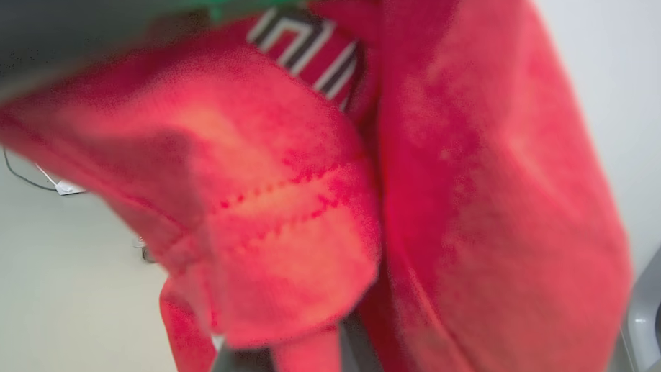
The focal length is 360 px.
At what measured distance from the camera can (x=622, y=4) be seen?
16.81 inches

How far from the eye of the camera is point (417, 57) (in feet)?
0.19

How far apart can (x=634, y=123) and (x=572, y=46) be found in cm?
13.2

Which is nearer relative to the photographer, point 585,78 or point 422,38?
point 422,38

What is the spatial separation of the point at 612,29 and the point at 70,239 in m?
1.14

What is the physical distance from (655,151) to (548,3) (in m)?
0.24

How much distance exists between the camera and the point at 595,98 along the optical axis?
48.1 centimetres

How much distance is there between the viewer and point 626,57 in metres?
0.45

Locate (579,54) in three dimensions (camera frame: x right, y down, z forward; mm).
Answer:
(308, -163, 465)

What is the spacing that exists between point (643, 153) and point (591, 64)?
0.472 ft

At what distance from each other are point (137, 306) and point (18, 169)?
90.5 centimetres

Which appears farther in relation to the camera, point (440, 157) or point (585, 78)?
point (585, 78)

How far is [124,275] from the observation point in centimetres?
75.8

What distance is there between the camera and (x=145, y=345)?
60.8cm

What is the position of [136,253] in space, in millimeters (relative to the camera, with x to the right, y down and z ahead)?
(-476, 165, 813)

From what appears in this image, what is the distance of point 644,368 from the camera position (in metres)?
0.52

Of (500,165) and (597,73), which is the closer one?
(500,165)

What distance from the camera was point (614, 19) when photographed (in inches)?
17.19

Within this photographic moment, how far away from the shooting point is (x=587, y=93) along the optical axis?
1.582ft

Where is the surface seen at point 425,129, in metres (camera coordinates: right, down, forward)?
(0.016, -0.009, 0.061)
